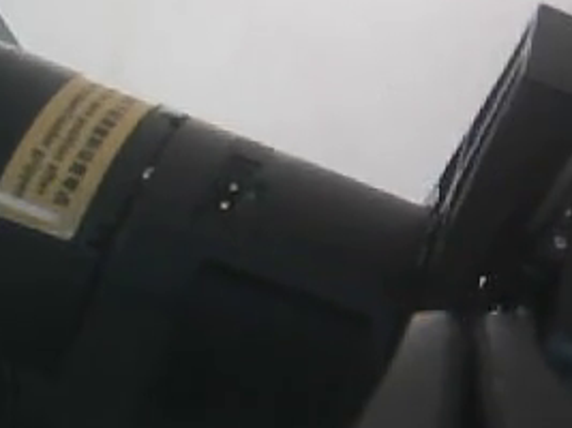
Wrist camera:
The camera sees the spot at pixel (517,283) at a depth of 18.4 cm.
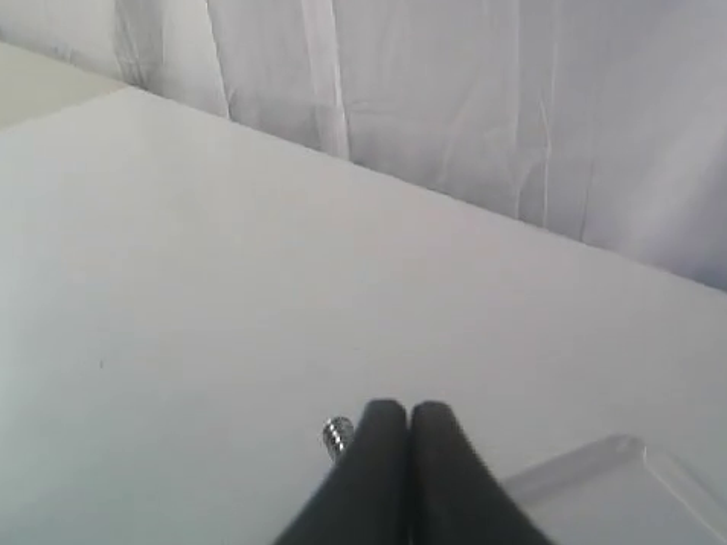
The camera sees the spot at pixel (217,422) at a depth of 62.5 cm.
